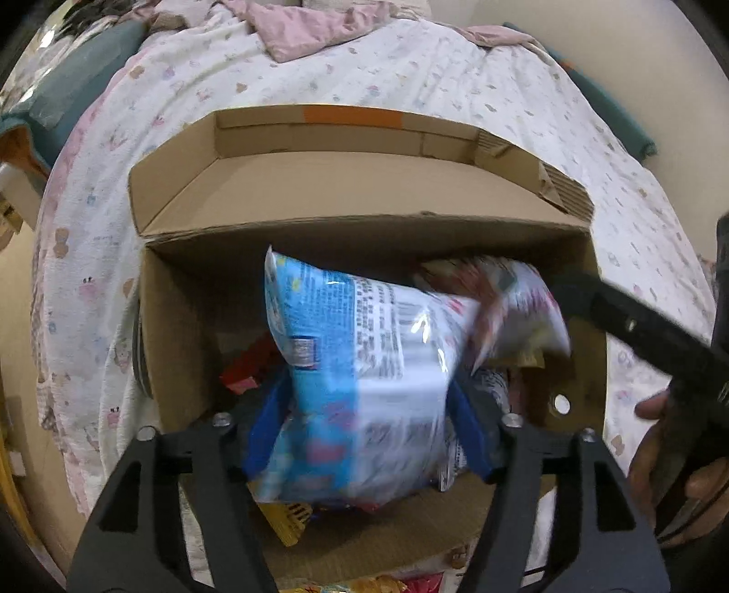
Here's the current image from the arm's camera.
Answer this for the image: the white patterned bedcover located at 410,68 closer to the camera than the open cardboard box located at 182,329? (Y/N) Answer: N.
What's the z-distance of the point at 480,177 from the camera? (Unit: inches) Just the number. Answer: 8.6
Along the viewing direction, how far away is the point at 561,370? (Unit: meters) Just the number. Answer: 0.199
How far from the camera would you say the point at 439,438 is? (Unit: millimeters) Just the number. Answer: 104
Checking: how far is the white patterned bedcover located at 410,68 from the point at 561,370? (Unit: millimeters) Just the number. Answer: 524
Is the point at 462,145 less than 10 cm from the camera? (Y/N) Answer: N.
